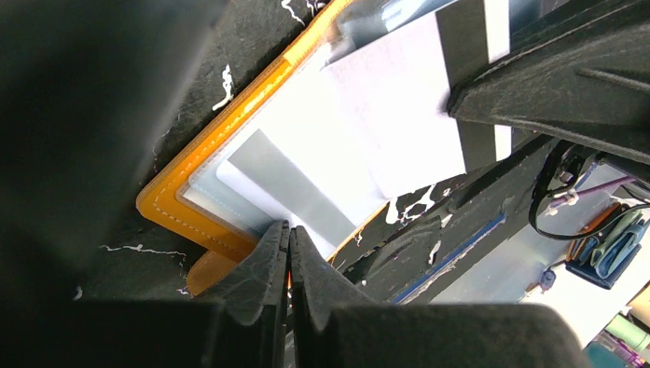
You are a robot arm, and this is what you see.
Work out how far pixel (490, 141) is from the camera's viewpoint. ~15.0 cm
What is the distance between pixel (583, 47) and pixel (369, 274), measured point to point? ~17.4 cm
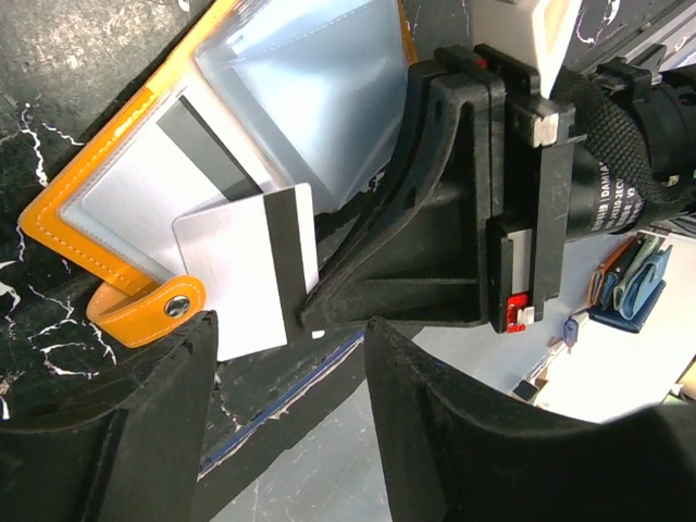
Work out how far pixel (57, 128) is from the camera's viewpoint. ~12.9 cm
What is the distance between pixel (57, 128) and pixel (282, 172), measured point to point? ~8.3 cm
